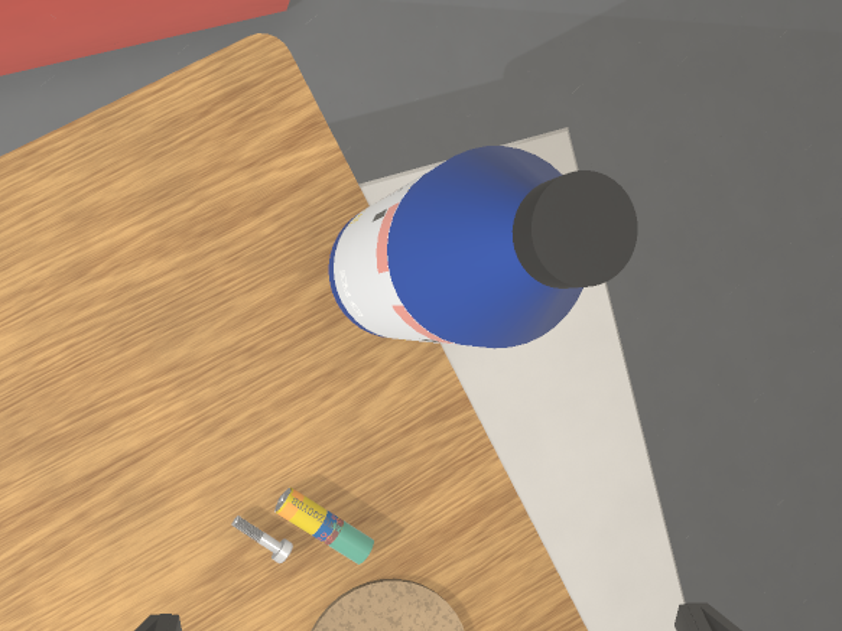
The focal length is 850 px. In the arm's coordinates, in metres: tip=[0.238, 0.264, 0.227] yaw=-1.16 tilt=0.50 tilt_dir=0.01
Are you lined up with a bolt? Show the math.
Bolt: at (265, 539)
Spot straight below the gripper: (274, 428)
Offset right in the image: about -0.007 m
Offset up in the image: about -0.053 m
Image right, in the arm's axes = (cos(yaw), sin(yaw)) = (cos(-1.16), sin(-1.16)) = (0.399, -0.917)
Image up, in the arm's axes = (-sin(yaw), cos(yaw)) = (0.917, 0.399)
Move = offset right * image right + offset up * image up = -0.007 * (0.399, -0.917) + (-0.053) * (0.917, 0.399) = (-0.051, -0.015) m
Goal = tip + move = (0.238, 0.264) + (-0.051, -0.015) = (0.187, 0.249) m
Length of the move = sqrt((-0.051)^2 + (-0.015)^2) = 0.053 m
Lined up (within 0.02 m)? 0.053 >= 0.02, so no
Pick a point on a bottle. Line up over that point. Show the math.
Bottle: at (481, 250)
Spot straight below the gripper: (274, 428)
Offset right in the image: about 0.045 m
Offset up in the image: about 0.072 m
Image right, in the arm's axes = (cos(yaw), sin(yaw)) = (cos(-1.16), sin(-1.16)) = (0.399, -0.917)
Image up, in the arm's axes = (-sin(yaw), cos(yaw)) = (0.917, 0.399)
Move = offset right * image right + offset up * image up = 0.045 * (0.399, -0.917) + 0.072 * (0.917, 0.399) = (0.084, -0.013) m
Goal = tip + move = (0.238, 0.264) + (0.084, -0.013) = (0.322, 0.251) m
Length of the move = sqrt(0.084^2 + (-0.013)^2) = 0.085 m
Already lined up (within 0.02 m)? 0.085 >= 0.02, so no
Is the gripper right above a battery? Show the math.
Battery: at (324, 526)
Spot straight below the gripper: (274, 428)
Offset right in the image: about 0.022 m
Offset up in the image: about -0.047 m
Image right, in the arm's axes = (cos(yaw), sin(yaw)) = (cos(-1.16), sin(-1.16)) = (0.399, -0.917)
Image up, in the arm's axes = (-sin(yaw), cos(yaw)) = (0.917, 0.399)
Move = offset right * image right + offset up * image up = 0.022 * (0.399, -0.917) + (-0.047) * (0.917, 0.399) = (-0.034, -0.039) m
Goal = tip + move = (0.238, 0.264) + (-0.034, -0.039) = (0.204, 0.225) m
Length of the move = sqrt((-0.034)^2 + (-0.039)^2) = 0.052 m
Lined up (within 0.02 m)? 0.052 >= 0.02, so no
